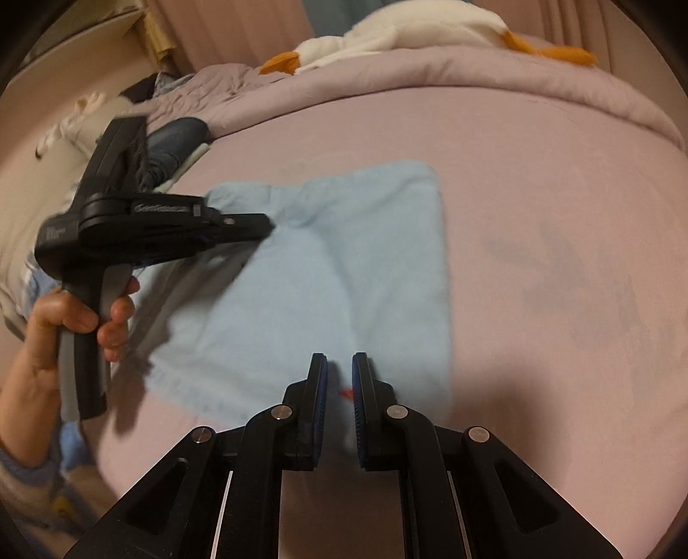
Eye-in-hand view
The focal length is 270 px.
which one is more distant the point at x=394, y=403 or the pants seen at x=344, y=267 the pants seen at x=344, y=267
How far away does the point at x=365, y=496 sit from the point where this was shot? About 3.5 inches.
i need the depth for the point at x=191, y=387 It's roughly 5.4 inches from the lens.
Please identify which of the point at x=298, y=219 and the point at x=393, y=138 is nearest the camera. That's the point at x=298, y=219.
